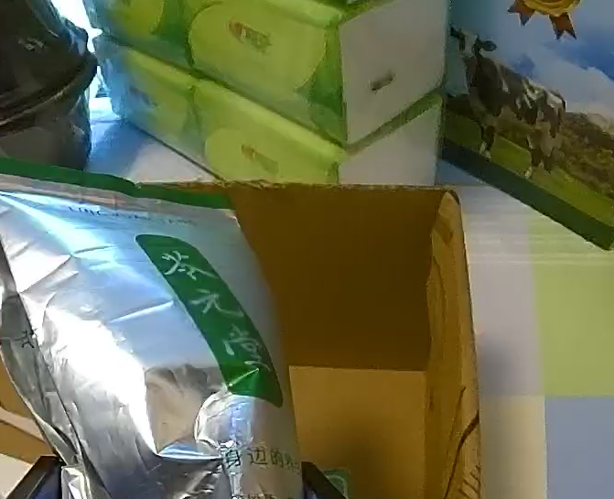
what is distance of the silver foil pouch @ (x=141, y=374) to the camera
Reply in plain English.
Approximately 0.102 meters.
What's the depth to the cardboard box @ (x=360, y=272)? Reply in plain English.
The depth is 0.316 meters.
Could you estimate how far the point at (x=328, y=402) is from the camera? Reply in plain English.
Roughly 0.358 meters from the viewpoint.
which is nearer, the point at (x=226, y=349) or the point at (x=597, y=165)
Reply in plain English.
The point at (x=226, y=349) is closest.
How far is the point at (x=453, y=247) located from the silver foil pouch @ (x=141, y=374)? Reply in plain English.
roughly 0.177 meters
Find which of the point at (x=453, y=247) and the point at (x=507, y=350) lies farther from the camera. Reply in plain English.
The point at (x=507, y=350) sits farther back.
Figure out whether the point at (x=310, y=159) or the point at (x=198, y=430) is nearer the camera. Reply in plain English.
The point at (x=198, y=430) is closest.
